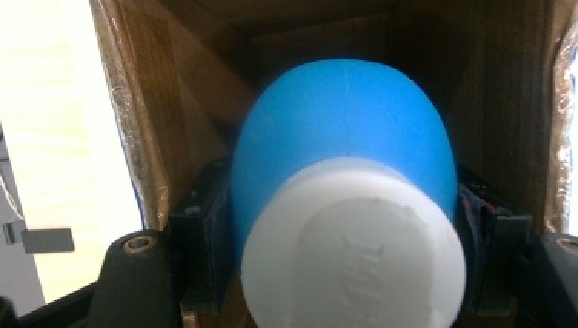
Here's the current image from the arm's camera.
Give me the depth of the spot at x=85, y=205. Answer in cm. ~28.9 centimeters
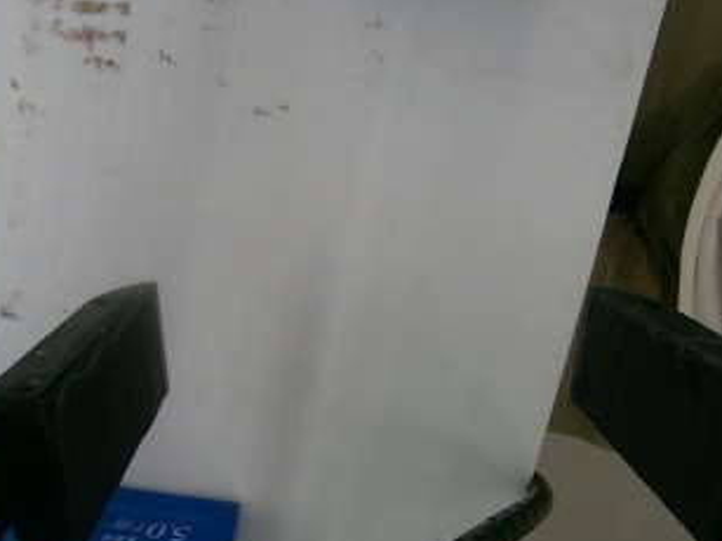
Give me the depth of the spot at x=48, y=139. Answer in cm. ~20.7 centimeters
